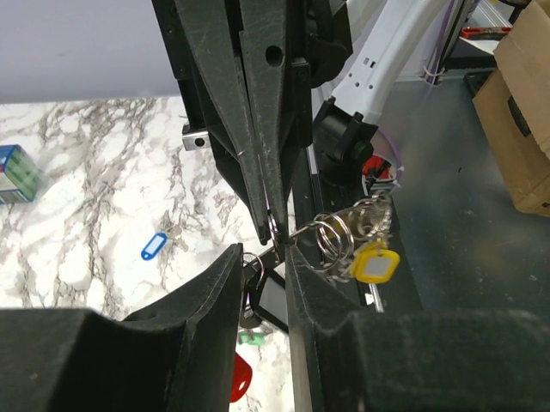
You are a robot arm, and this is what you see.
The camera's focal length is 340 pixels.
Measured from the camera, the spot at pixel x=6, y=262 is fifty centimetres away.
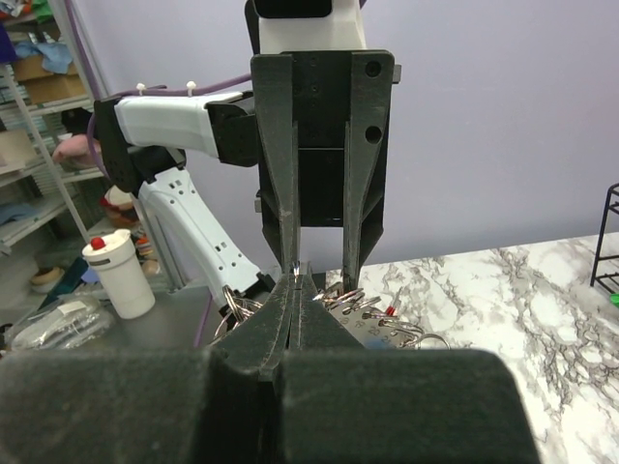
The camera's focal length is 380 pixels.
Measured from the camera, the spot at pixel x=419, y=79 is sixty-six centimetres away.
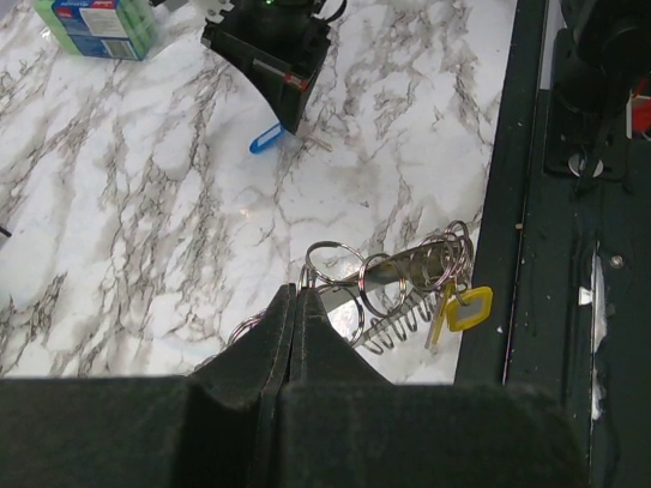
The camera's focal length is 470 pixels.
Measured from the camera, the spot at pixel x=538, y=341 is thirty-eight centimetres away.
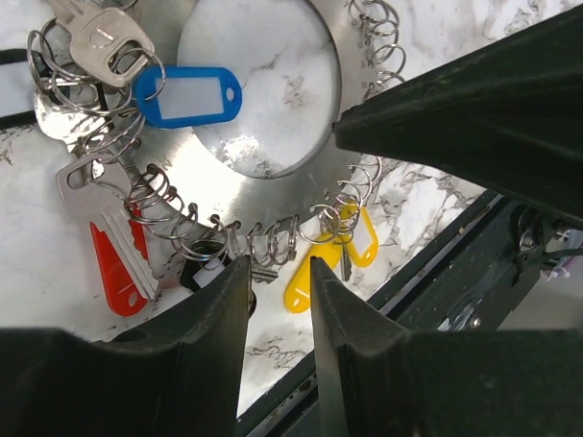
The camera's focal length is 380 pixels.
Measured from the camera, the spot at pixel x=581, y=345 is three centimetres away.
